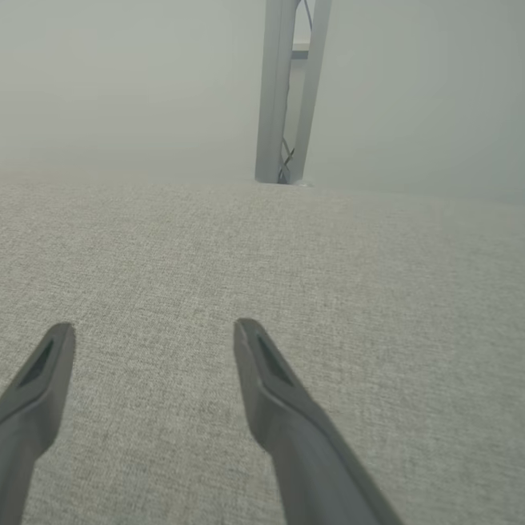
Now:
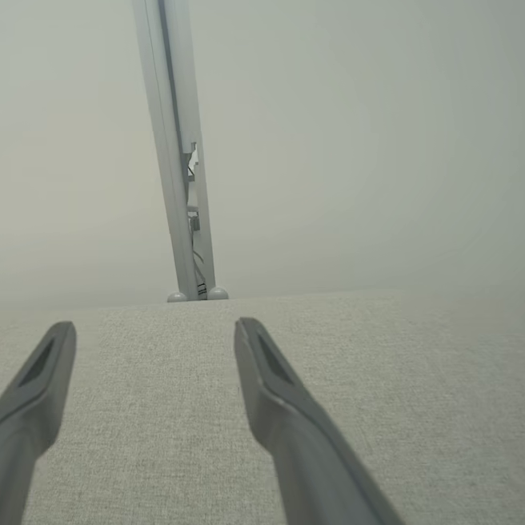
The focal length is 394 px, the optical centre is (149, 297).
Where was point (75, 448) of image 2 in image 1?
[107, 360]
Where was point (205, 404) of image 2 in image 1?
[317, 330]
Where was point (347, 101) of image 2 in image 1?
out of view
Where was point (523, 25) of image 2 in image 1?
out of view
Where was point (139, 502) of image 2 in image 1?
[200, 474]
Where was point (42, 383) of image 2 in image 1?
on the gripper
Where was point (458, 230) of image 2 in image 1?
out of view
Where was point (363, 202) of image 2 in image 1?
out of view
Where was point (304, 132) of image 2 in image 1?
out of view
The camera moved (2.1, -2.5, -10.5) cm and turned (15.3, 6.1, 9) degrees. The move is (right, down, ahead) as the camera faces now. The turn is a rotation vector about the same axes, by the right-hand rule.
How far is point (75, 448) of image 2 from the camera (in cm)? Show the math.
In image 1: (107, 360)
Lens distortion: small
Corrected for the turn = (107, 360) rotated by (-15.3, -6.1, -9) degrees = (79, 488)
Shift in y = 488 − 448 = 40 px
Pixels from centre = 488 − 297 = 191 px
Depth = (focal length × move down − pixels from centre × move ahead) ÷ shift = (394 × (-2.5) − 191 × (-10.5)) ÷ 40 = (-985 − (-2005.5)) ÷ 40 = 1020.5 ÷ 40 = 25.5 cm
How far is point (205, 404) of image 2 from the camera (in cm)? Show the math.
In image 1: (317, 330)
Lens distortion: small
Corrected for the turn = (317, 330) rotated by (-15.3, -6.1, -9) degrees = (288, 412)
Shift in x = 288 − 205 = 83 px
Pixels from centre = 288 − 149 = 139 px
Depth = (focal length × move right − pixels from centre × move ahead) ÷ shift = (394 × 2.1 − 139 × (-10.5)) ÷ 83 = (827.4 − (-1459.5)) ÷ 83 = 2286.9 ÷ 83 = 27.6 cm
